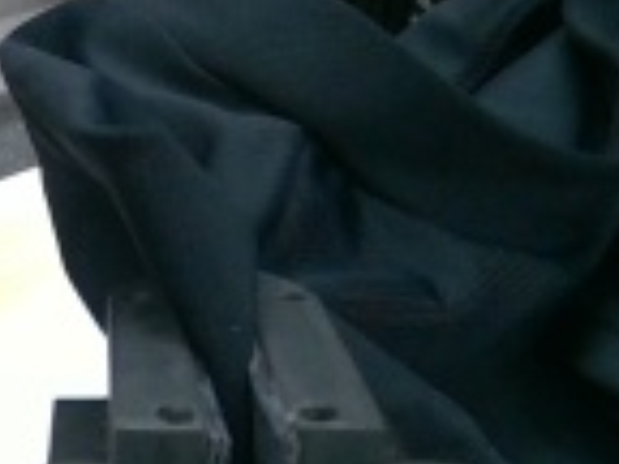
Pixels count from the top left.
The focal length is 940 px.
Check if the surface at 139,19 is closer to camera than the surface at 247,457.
No.
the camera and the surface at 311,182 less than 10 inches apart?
Yes.
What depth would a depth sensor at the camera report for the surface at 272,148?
5.4 inches.
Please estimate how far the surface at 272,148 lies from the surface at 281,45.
0.6 inches.
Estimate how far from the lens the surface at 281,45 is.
5.5 inches.
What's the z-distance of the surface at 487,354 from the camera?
6.7 inches.
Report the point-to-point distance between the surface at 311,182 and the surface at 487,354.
1.9 inches.
